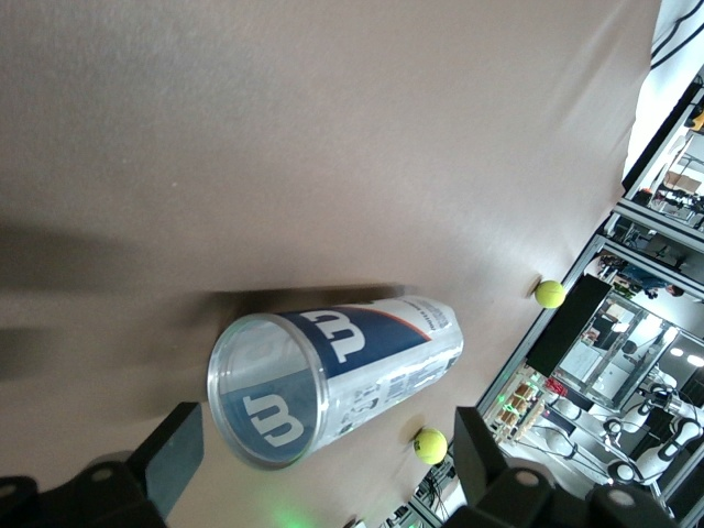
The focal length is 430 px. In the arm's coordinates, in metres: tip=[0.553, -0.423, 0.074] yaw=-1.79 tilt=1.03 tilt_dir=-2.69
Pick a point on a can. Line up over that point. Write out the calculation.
Can: pixel (297, 378)
Spot straight below the gripper: (209, 313)
Offset right in the image ~ 0.012 m
Offset up in the image ~ -0.024 m
Image right, in the arm's axes = (cos(yaw), sin(yaw)) = (cos(-1.79), sin(-1.79)) = (-0.217, -0.976)
Image up, in the arm's axes = (-sin(yaw), cos(yaw)) = (0.976, -0.217)
Move = offset right * image right + offset up * image up = 0.012 * (-0.217, -0.976) + (-0.024) * (0.976, -0.217) = (-0.026, -0.007) m
Goal = tip + move = (0.553, -0.423) + (-0.026, -0.007) = (0.527, -0.430) m
Distance to move = sqrt((-0.026)**2 + (-0.007)**2) = 0.027 m
Already lined up (within 0.02 m)? 0.027 >= 0.02, so no
